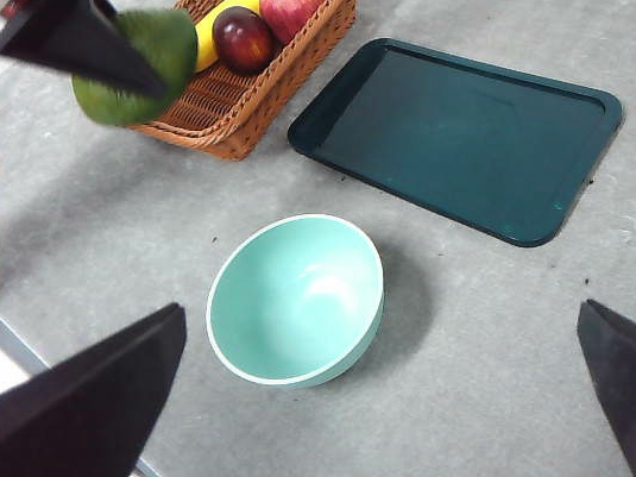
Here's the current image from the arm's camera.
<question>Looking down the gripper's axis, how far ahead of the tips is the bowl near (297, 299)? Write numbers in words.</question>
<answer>Twenty-four centimetres.</answer>
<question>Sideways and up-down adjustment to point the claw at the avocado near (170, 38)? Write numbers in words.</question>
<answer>Left: thirteen centimetres / up: four centimetres.</answer>
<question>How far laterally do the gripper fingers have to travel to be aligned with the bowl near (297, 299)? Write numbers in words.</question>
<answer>Left: six centimetres.</answer>
